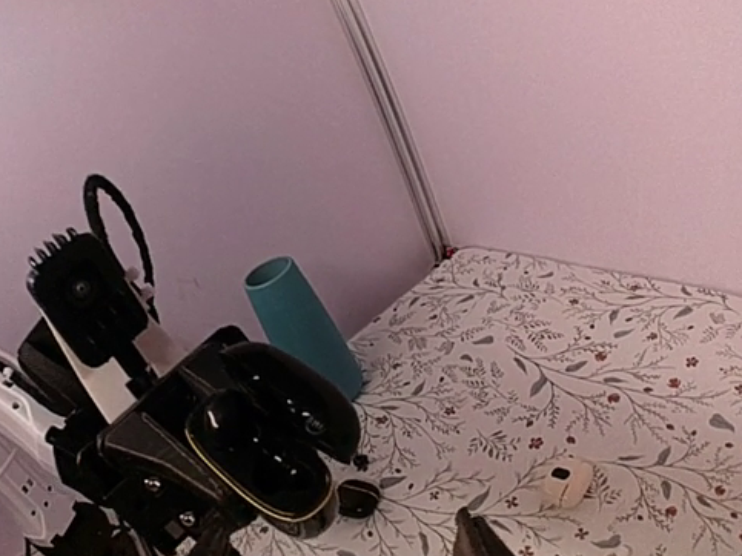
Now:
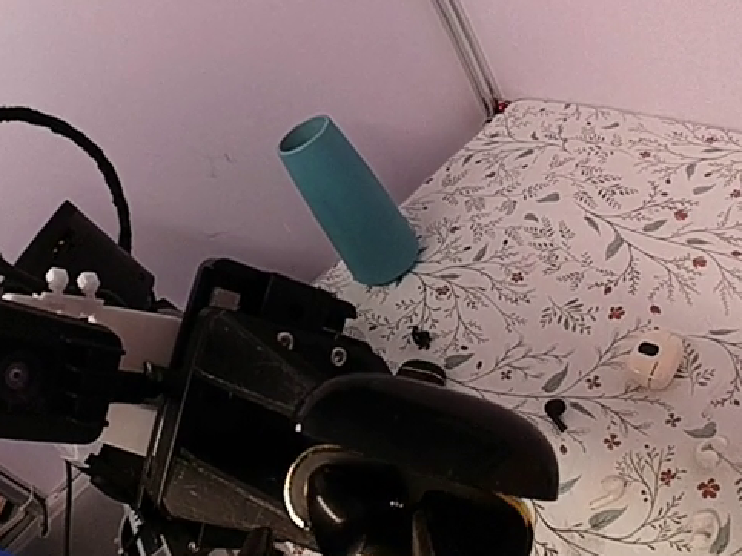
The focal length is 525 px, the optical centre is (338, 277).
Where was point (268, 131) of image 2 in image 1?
[235, 264]
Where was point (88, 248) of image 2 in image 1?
moved
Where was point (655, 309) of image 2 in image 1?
[570, 439]
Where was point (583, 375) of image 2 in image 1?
[502, 496]
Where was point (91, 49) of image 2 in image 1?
[87, 167]
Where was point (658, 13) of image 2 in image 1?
[592, 174]
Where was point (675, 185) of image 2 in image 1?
[598, 329]
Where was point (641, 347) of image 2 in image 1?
[554, 472]
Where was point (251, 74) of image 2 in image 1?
[225, 209]
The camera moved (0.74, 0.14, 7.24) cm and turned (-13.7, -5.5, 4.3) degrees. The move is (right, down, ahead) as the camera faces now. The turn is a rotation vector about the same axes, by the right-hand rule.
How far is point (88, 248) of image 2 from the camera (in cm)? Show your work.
In image 1: it moved, so can't triangulate
Depth ≈ 21.6 cm
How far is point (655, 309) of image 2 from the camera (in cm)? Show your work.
In image 1: (570, 439)
Lens distortion: too large to triangulate
Depth ≈ 43.3 cm
